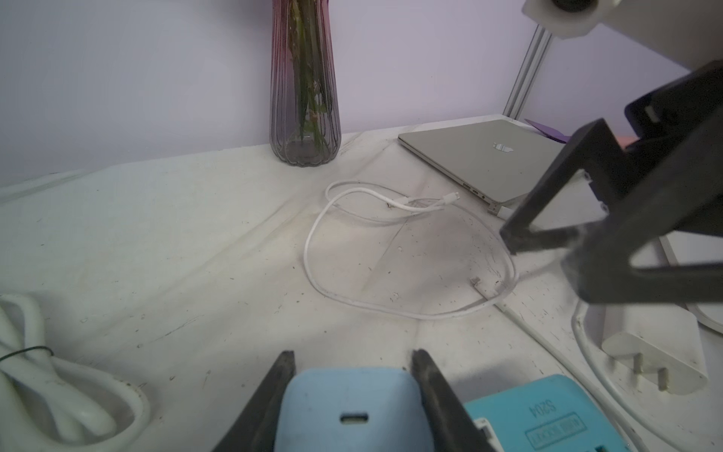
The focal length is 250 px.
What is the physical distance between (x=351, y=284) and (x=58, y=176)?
375 mm

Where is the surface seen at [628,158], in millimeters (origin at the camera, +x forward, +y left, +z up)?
(137, -148, 33)

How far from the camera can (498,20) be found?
1.769 feet

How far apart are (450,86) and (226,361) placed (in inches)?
24.35

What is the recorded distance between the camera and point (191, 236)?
244mm

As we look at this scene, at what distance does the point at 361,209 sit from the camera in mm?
300

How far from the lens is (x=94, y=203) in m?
0.268

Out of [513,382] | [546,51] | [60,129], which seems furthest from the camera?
[546,51]

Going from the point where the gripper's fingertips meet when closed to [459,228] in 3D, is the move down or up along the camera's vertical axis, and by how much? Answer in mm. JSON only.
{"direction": "up", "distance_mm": 46}

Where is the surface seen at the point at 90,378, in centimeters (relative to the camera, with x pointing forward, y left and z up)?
(14.9, 15.8, -8.6)

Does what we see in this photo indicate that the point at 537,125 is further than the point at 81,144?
Yes

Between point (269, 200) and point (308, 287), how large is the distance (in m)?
0.132

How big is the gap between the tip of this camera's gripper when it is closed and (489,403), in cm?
8.8

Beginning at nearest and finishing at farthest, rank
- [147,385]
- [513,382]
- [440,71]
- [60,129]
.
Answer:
[147,385] → [513,382] → [60,129] → [440,71]

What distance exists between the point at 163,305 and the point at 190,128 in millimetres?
281

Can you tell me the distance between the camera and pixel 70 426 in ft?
0.434

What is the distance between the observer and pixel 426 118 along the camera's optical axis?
0.574 m

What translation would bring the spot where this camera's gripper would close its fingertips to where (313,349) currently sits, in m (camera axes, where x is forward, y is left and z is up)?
(0.078, 0.030, -0.030)

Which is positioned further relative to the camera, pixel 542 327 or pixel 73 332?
pixel 542 327

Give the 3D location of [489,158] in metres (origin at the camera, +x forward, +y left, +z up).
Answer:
(0.423, -0.221, 0.102)

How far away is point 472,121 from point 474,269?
0.499 meters

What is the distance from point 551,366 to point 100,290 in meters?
0.337

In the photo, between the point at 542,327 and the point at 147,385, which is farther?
the point at 542,327

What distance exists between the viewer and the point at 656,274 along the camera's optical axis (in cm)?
8.6

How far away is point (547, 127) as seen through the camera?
0.646 metres

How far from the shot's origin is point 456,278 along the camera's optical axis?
23.4 cm

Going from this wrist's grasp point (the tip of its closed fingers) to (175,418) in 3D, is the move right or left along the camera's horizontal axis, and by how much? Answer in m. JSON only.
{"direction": "left", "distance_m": 0.100}
